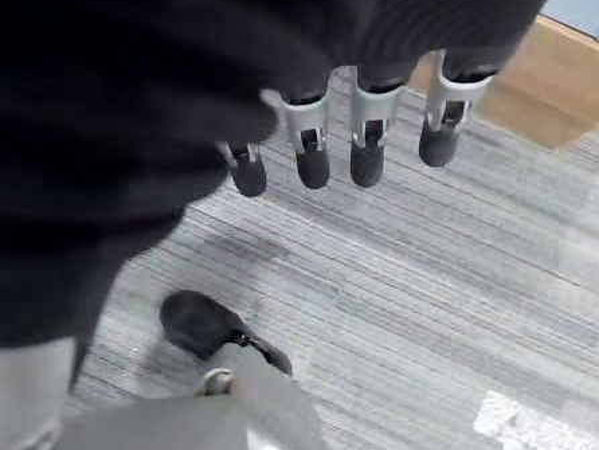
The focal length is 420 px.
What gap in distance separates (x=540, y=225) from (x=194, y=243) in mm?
487

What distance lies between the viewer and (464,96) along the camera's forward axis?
15.1cm

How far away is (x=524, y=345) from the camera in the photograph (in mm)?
597

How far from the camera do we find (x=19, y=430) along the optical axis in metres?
0.084

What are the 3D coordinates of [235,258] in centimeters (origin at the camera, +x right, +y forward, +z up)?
(-8.5, 55.9, -4.5)

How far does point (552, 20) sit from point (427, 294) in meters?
0.354

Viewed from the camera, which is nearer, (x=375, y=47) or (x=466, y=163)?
(x=375, y=47)

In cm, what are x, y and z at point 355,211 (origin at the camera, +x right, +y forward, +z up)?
(7.7, 59.1, 1.9)

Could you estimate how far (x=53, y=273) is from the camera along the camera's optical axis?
5.4 centimetres

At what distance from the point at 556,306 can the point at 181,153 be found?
26.67 inches

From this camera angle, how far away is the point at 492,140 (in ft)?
2.054

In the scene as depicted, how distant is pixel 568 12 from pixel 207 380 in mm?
517

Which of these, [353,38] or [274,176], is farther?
[274,176]

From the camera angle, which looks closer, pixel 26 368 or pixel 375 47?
pixel 26 368

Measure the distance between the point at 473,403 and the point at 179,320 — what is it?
0.404 metres

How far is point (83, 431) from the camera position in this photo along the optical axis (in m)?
0.147

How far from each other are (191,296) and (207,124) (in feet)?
1.662

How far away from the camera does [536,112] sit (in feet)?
1.983

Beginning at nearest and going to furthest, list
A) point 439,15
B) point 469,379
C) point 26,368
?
point 26,368, point 439,15, point 469,379

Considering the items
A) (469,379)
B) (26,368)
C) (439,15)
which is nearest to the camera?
(26,368)

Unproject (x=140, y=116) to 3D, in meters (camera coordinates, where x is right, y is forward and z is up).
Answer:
(-0.019, 0.051, 0.013)

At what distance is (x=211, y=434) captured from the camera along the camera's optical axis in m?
0.211

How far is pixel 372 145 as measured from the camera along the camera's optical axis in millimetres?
176
